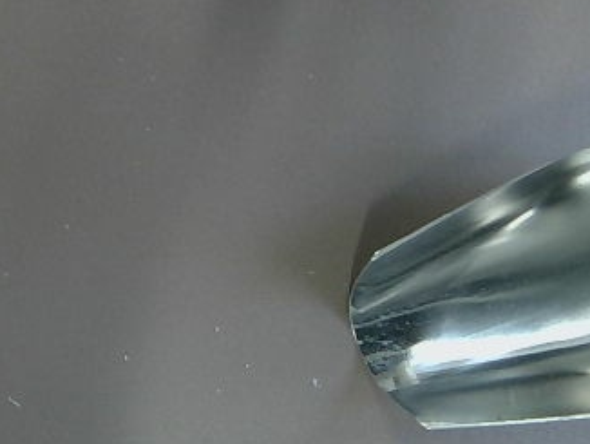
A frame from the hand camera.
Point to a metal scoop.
576,281
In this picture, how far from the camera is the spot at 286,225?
33.2 centimetres
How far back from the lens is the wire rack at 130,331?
not in frame
